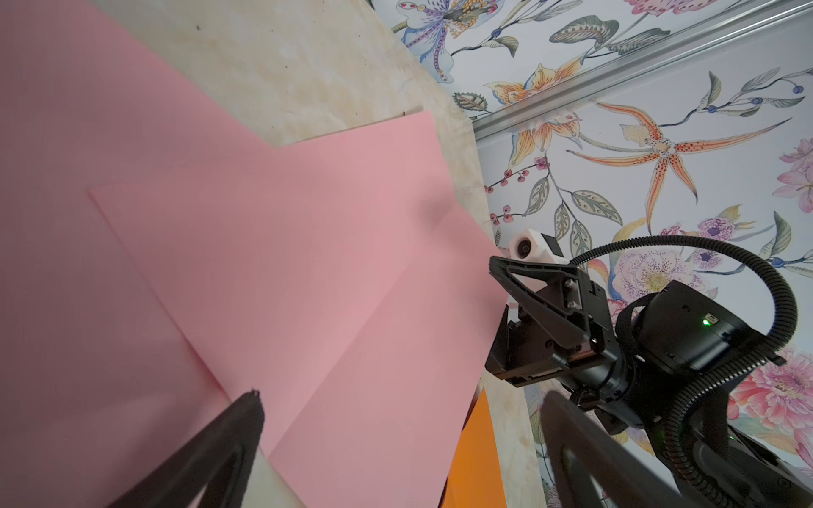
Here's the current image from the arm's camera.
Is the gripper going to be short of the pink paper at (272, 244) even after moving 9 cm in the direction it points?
no
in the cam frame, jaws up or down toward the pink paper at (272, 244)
up
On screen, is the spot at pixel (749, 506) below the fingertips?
yes
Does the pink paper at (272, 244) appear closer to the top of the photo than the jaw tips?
yes
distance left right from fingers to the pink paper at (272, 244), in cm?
left 5.9 cm
